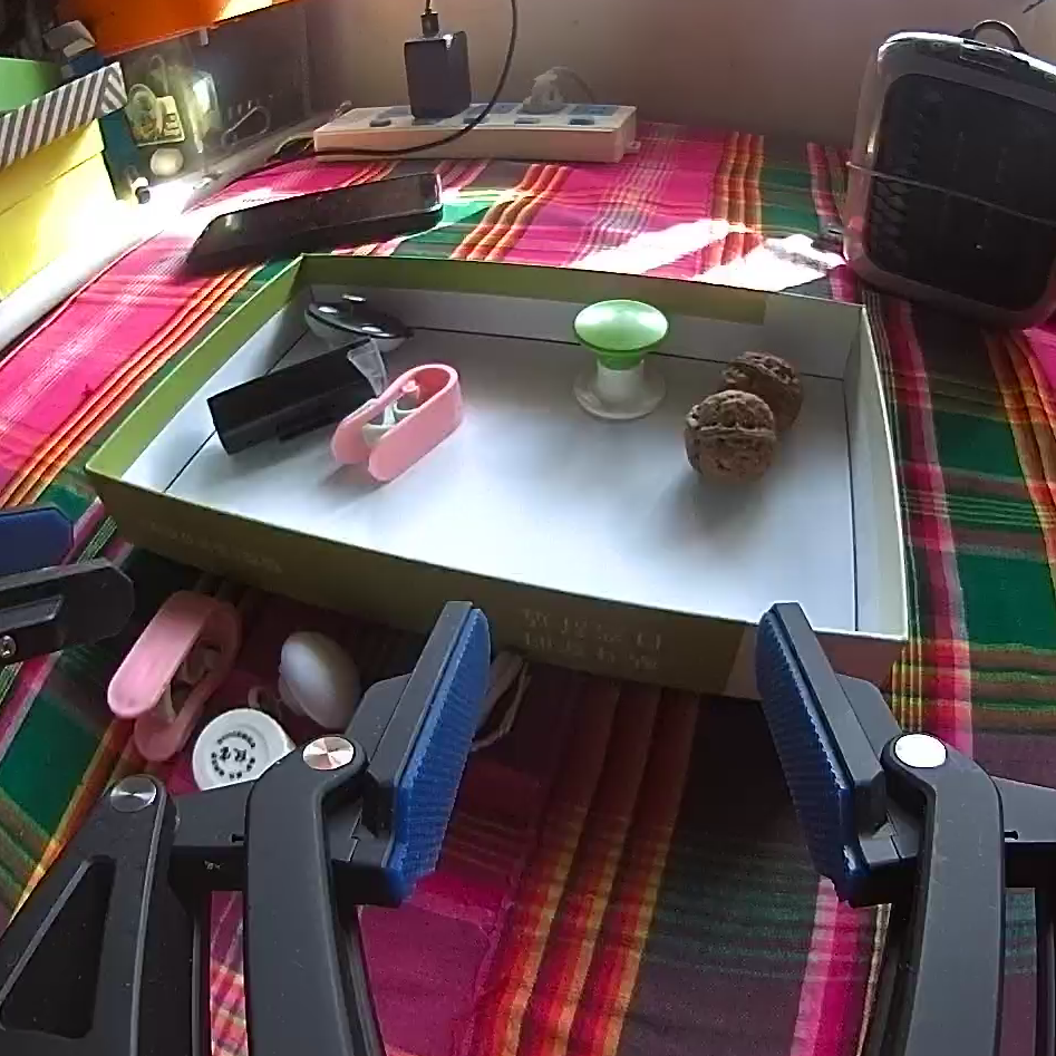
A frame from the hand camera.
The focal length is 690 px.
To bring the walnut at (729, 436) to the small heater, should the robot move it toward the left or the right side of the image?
right
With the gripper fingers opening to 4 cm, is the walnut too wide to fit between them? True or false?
False
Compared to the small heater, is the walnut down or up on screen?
down
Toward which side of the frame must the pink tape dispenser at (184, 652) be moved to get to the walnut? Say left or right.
right
